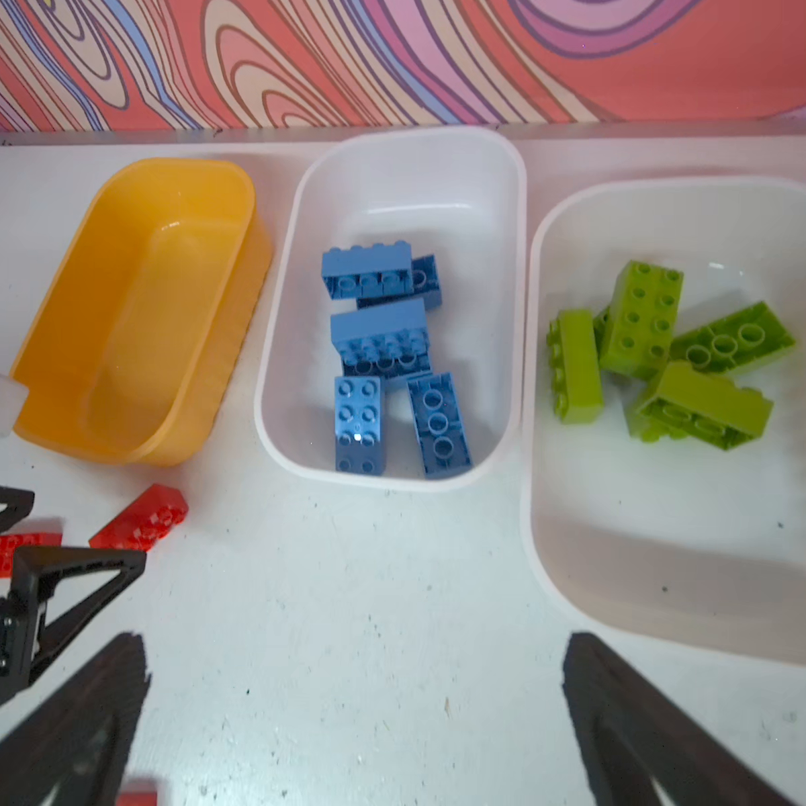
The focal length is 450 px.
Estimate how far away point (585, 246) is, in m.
0.31
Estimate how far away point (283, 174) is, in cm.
44.3
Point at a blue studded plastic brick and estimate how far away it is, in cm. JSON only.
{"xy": [358, 393], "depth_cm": 30.3}
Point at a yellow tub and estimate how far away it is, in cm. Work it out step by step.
Location: (125, 362)
Edges: (57, 275), (242, 343)
Size in the image = √((242 - 57)² + (343 - 275)²) = 197 px
True size ≈ 17.0 cm
Depth = focal length × true size / size in the image = 450 × 17.0 / 197 = 38.8 cm
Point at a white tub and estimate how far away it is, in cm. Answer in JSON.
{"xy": [434, 186], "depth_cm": 36.4}
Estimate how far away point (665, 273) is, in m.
0.27
